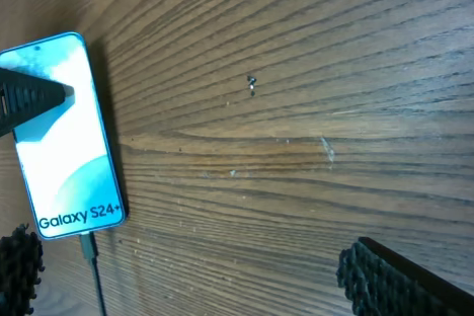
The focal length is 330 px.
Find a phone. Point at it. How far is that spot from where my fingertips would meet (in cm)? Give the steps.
Where the fingertips would meet: at (199, 252), depth ≈ 9.5 cm
Phone: at (60, 139), depth ≈ 26.4 cm
Ahead = object depth - fingertip depth = 26.4 - 9.5 = 16.9 cm
Right of the fingertips ≈ -11.3 cm
Down from the fingertips ≈ -2.9 cm
Total distance = √(ahead² + right² + down²) = √(16.9² + (-11.3)² + (-2.9)²) = 20.5 cm
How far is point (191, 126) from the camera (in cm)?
21.9
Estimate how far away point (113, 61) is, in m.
0.272
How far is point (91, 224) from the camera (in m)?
0.266
